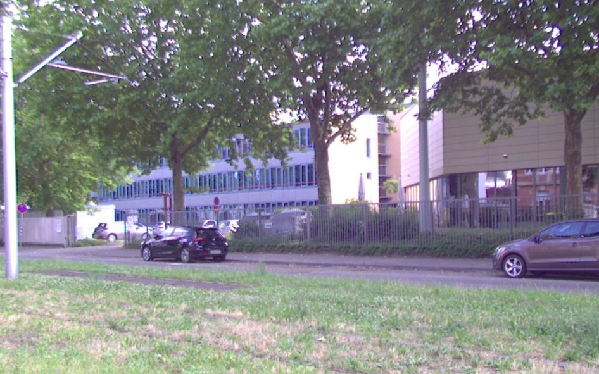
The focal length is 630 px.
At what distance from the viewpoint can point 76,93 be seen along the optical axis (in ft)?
103

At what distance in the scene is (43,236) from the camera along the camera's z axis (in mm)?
43646

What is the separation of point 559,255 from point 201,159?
88.1 feet

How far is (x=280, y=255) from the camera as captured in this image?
2729 centimetres

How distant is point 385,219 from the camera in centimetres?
2486

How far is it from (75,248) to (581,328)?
128ft

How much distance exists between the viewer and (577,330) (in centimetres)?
685

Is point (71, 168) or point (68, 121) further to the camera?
point (71, 168)

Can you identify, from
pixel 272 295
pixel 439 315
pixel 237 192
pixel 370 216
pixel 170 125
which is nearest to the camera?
pixel 439 315

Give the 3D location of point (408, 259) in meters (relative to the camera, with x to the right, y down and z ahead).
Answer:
(3.92, 2.55, 22.48)

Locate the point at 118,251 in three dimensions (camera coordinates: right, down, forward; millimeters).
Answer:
(-10366, 3651, 37195)

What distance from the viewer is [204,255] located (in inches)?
958

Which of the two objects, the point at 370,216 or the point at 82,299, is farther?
the point at 370,216

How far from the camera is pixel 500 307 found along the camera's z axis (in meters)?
9.37

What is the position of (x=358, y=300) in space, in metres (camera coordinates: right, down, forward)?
(0.99, 1.85, 10.39)

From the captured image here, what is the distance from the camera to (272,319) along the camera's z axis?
8.87 meters

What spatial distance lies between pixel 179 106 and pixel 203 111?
231 centimetres

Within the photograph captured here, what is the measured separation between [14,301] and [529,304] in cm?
921

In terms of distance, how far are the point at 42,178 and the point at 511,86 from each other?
34.5 metres

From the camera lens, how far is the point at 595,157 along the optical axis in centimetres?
2538

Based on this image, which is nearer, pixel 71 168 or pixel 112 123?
pixel 112 123

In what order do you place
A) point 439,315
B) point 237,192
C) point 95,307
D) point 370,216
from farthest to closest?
point 237,192 → point 370,216 → point 95,307 → point 439,315

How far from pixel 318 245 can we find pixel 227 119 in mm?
10805
